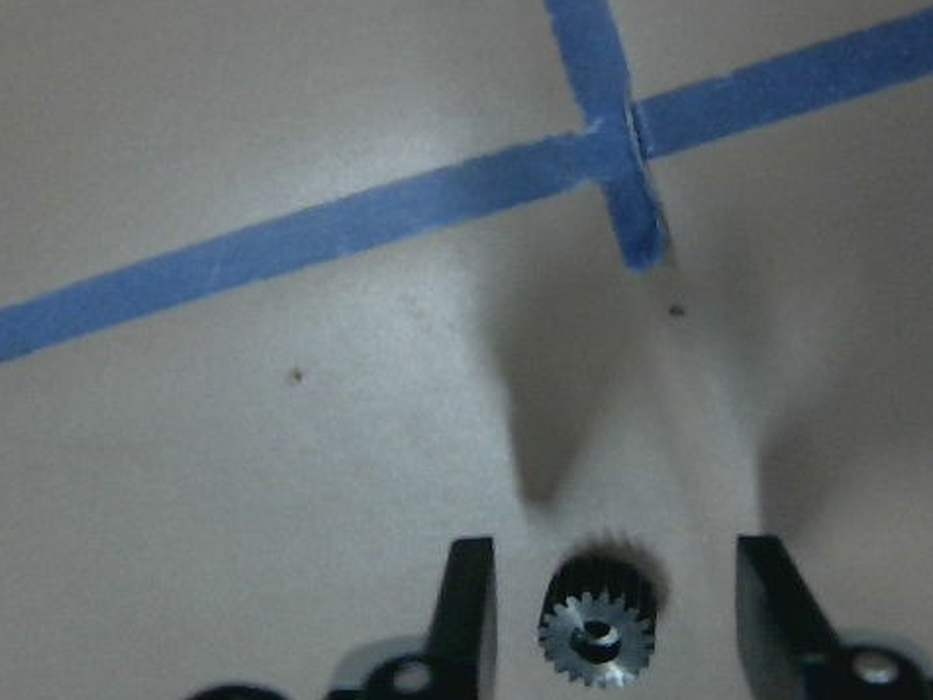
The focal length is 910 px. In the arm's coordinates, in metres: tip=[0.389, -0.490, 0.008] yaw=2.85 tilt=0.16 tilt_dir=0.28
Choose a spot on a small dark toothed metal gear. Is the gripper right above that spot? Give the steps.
Small dark toothed metal gear: at (596, 626)
Spot straight below the gripper: (617, 560)
Offset right in the image ≈ -0.004 m
Offset up in the image ≈ -0.013 m
Image right, in the arm's axes = (cos(yaw), sin(yaw)) = (cos(2.85), sin(2.85)) = (-0.958, 0.287)
Image up, in the arm's axes = (-sin(yaw), cos(yaw)) = (-0.287, -0.958)
Move = offset right × image right + offset up × image up = -0.004 × (-0.958, 0.287) + (-0.013) × (-0.287, -0.958) = (0.008, 0.011) m
New position = tip + move = (0.389, -0.490) + (0.008, 0.011) = (0.397, -0.479) m
Distance to move = √(0.008² + 0.011²) = 0.014 m
Lined up (within 0.02 m)? 0.014 < 0.02, so yes
